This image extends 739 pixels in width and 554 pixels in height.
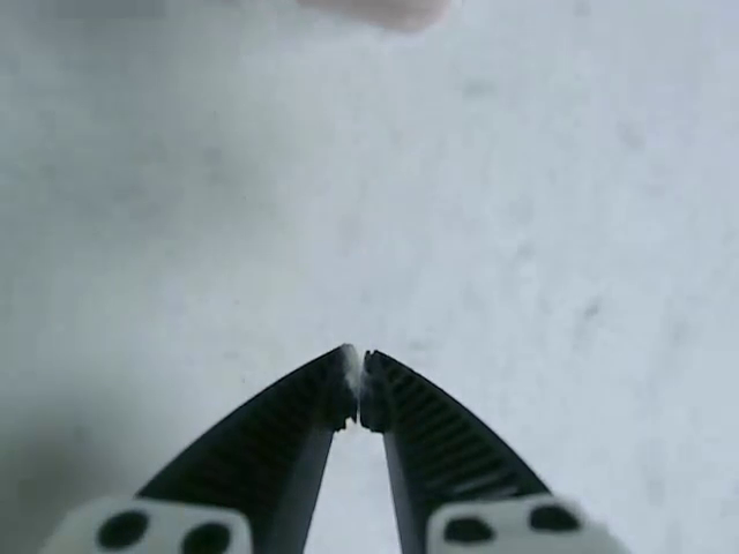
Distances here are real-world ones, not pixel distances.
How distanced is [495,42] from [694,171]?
0.11 m

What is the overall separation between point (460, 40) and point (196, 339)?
0.17 meters

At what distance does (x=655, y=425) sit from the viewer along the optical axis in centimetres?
23.7

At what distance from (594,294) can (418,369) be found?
0.09 meters

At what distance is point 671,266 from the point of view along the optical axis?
237 mm

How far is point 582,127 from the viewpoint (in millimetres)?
232

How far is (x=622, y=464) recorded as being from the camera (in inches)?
9.21

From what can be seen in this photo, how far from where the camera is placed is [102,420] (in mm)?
205

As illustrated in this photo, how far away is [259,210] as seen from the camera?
8.43 inches

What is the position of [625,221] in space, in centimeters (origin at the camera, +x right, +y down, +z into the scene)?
(10.9, -2.5, 23.4)

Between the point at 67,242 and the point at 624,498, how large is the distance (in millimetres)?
259

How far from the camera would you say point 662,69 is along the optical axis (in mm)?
237

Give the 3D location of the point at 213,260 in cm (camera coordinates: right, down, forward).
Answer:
(-6.8, -0.7, 21.1)

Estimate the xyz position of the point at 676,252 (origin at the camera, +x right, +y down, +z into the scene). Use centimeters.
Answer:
(13.4, -1.1, 23.7)

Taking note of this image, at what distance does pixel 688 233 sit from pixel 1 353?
0.29 m

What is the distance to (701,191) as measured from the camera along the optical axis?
9.40 inches

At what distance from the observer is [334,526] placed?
0.706 ft

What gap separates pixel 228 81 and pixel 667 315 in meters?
0.22
